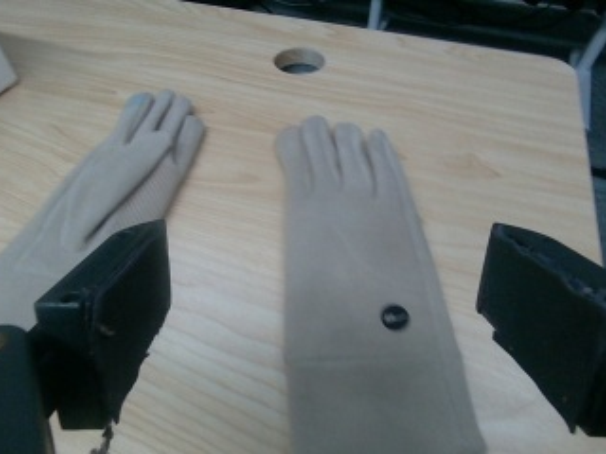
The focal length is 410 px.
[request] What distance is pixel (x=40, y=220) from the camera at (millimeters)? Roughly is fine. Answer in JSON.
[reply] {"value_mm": 269}
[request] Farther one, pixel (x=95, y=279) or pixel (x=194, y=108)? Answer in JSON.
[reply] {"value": "pixel (x=194, y=108)"}
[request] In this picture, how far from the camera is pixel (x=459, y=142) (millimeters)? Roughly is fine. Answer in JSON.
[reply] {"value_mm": 327}
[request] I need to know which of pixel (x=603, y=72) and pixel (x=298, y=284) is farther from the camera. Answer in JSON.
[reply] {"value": "pixel (x=603, y=72)"}
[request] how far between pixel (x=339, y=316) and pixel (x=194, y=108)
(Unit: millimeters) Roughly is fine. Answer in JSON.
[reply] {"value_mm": 229}
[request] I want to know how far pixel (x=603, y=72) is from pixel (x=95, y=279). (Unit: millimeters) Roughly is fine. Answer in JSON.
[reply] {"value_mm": 1884}
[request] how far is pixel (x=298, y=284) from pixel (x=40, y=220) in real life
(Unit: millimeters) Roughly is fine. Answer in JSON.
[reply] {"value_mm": 181}
